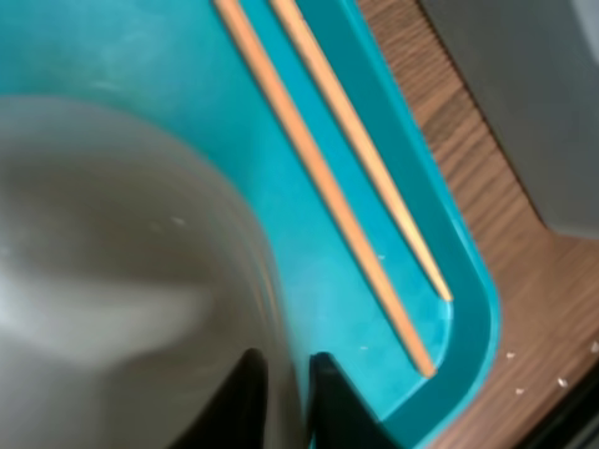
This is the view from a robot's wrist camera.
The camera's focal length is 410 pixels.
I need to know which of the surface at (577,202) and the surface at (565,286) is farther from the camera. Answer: The surface at (565,286) sits farther back.
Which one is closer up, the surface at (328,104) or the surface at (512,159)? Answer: Pretty sure it's the surface at (328,104).
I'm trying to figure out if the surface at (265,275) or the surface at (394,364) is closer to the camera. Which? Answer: the surface at (265,275)
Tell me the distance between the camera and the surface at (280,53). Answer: Approximately 145mm.
